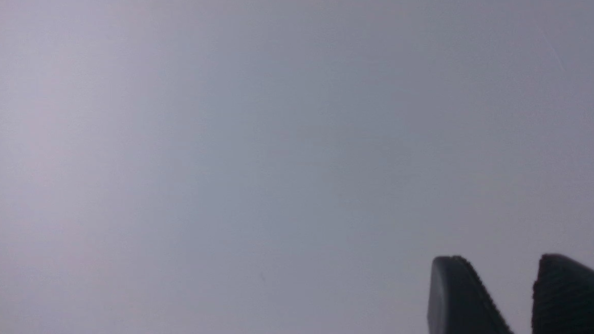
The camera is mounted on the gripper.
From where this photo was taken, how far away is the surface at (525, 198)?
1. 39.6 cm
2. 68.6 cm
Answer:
1
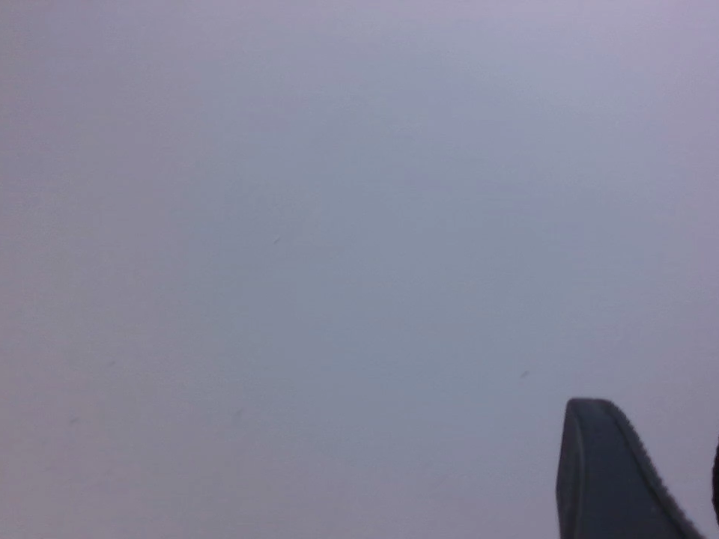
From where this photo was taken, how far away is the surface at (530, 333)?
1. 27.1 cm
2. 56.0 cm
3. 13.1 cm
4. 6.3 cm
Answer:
2
